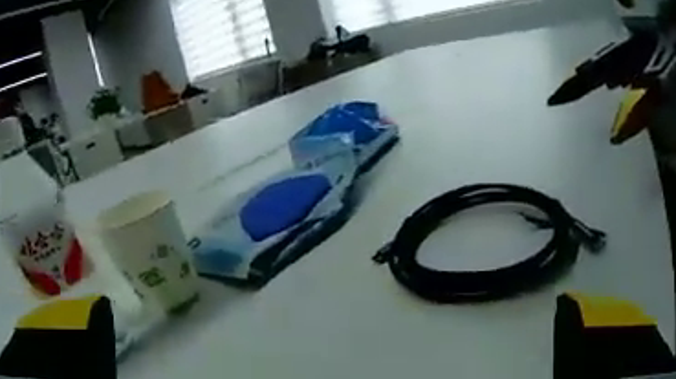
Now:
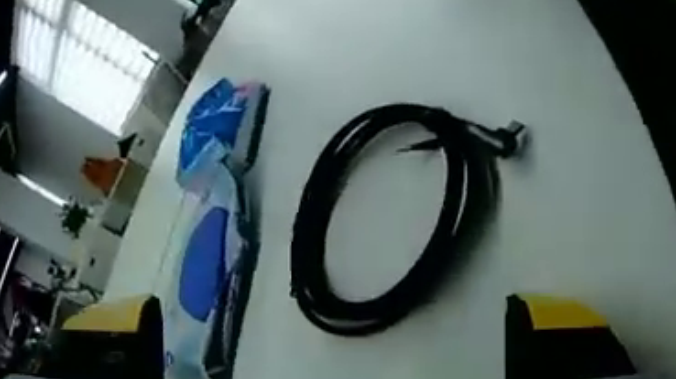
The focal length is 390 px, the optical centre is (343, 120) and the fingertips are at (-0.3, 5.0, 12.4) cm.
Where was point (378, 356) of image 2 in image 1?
[438, 319]
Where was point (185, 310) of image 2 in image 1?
[240, 222]
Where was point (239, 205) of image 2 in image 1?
[349, 185]
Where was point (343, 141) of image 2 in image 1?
[471, 193]
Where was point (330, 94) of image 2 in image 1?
[472, 164]
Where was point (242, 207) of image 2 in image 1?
[350, 188]
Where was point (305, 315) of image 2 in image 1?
[388, 269]
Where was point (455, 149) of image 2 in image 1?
[558, 231]
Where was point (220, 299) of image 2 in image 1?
[292, 232]
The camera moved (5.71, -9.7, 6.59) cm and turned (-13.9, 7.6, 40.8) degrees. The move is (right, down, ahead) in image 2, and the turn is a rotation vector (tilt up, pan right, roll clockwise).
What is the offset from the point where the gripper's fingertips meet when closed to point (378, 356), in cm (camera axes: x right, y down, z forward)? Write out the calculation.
Match in image 1: (438, 319)
Lens distortion: too large to triangulate
Depth by eye ≈ 15.7 cm
Right of the camera ≈ 1.6 cm
Down from the camera ≈ 10.9 cm
Offset = (right, down, depth) - fingertips = (1.6, 10.9, 15.7) - (-0.3, 5.0, 12.4) = (1.9, 5.9, 3.3) cm
Between the fingers? no
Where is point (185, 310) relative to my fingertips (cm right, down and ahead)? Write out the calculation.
Match in image 1: (240, 222)
Lens distortion: too large to triangulate
Depth by eye ≈ 30.4 cm
Right of the camera ≈ -14.4 cm
Down from the camera ≈ 17.3 cm
Offset = (right, down, depth) - fingertips = (-14.4, 17.3, 30.4) - (-0.3, 5.0, 12.4) = (-14.1, 12.3, 18.0) cm
Between the fingers? no
